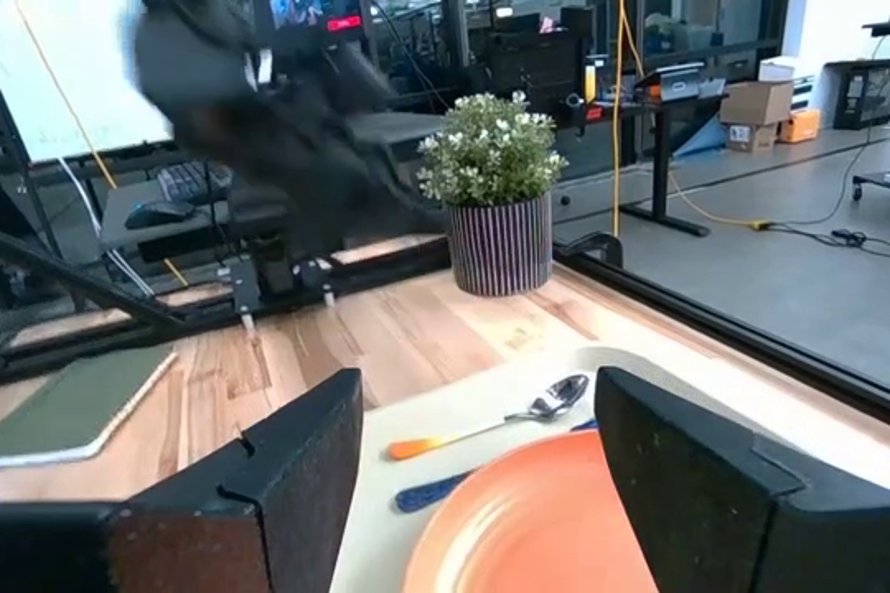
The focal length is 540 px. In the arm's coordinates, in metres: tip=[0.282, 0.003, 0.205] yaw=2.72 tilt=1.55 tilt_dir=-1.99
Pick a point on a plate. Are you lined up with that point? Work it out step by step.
Plate: pixel (557, 527)
Where the gripper would land if lowered vertically: below the image
Gap right in the image: about 0.040 m
Gap up in the image: about 0.175 m
Image right, in the arm's axes = (cos(yaw), sin(yaw)) = (cos(2.72), sin(2.72)) = (-0.912, 0.409)
Image up, in the arm's axes = (-sin(yaw), cos(yaw)) = (-0.409, -0.912)
Move = gap right * image right + gap up * image up = 0.040 * (-0.912, 0.409) + 0.175 * (-0.409, -0.912) = (-0.108, -0.143) m
New position = tip + move = (0.282, 0.003) + (-0.108, -0.143) = (0.174, -0.140) m
Length of the move = sqrt((-0.108)^2 + (-0.143)^2) = 0.179 m
Lined up (within 0.02 m)? 0.179 >= 0.02, so no
